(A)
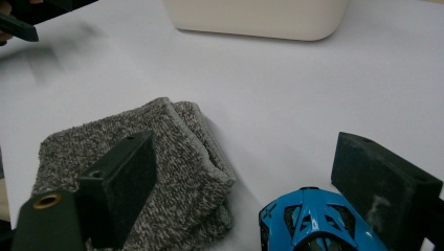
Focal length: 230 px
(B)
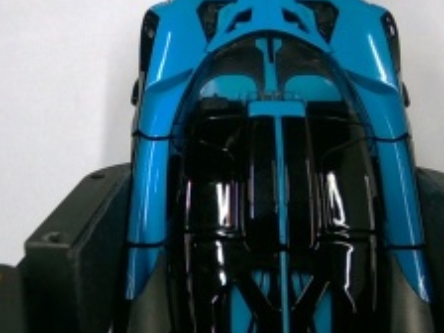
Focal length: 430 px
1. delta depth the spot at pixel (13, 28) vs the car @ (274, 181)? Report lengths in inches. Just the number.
2.6
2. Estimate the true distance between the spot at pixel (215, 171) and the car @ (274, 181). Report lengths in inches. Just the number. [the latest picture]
0.4
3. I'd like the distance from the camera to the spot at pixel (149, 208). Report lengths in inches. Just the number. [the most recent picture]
3.2
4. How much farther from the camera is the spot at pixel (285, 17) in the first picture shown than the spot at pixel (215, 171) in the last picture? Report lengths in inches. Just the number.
7.2
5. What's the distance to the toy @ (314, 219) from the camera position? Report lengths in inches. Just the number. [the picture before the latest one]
5.0
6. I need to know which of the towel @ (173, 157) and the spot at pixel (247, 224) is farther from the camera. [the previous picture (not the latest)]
towel @ (173, 157)
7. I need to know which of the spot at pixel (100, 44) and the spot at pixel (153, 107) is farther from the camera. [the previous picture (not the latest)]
spot at pixel (100, 44)
